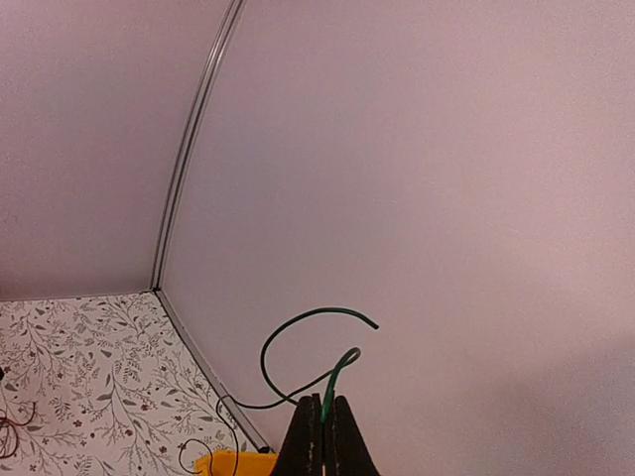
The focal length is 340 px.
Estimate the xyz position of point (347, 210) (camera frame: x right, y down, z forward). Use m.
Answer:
(0.043, -0.037, 0.502)

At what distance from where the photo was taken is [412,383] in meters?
0.422

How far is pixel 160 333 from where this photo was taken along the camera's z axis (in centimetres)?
79.3

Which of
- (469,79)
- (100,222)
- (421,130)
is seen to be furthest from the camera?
(100,222)

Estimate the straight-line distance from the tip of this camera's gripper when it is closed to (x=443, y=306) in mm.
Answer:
345

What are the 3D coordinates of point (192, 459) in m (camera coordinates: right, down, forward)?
(-0.240, 0.426, 0.517)

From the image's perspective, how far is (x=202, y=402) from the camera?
65.7 cm

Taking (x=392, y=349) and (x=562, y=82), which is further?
(x=392, y=349)

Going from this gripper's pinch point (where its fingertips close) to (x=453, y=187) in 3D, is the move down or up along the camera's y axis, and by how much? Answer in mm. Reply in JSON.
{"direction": "up", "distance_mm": 111}

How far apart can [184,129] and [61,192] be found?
1.206 feet

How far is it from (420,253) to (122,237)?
31.69 inches

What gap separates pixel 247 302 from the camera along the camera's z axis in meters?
0.665

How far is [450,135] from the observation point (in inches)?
15.36

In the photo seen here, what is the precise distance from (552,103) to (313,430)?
39.9cm

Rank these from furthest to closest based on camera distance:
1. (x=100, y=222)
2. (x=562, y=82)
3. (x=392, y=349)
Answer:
1. (x=100, y=222)
2. (x=392, y=349)
3. (x=562, y=82)

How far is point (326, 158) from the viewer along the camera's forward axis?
1.744 feet

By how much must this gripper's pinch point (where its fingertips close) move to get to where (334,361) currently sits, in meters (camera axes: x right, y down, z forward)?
(0.024, 0.148, 0.422)

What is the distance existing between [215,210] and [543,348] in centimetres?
68.3

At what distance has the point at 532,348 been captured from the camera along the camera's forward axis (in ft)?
1.048

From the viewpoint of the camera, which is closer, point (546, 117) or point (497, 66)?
point (546, 117)

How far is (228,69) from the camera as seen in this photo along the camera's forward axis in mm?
740

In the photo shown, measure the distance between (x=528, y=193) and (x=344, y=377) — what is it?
374 mm

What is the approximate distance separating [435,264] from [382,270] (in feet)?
0.262

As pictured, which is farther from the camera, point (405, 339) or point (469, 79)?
point (405, 339)

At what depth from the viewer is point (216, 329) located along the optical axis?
2.459ft

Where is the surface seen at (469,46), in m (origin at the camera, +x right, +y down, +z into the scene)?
(0.195, -0.245, 0.361)

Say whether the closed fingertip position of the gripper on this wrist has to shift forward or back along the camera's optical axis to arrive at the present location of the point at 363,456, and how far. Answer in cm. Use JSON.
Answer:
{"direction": "back", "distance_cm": 3.1}
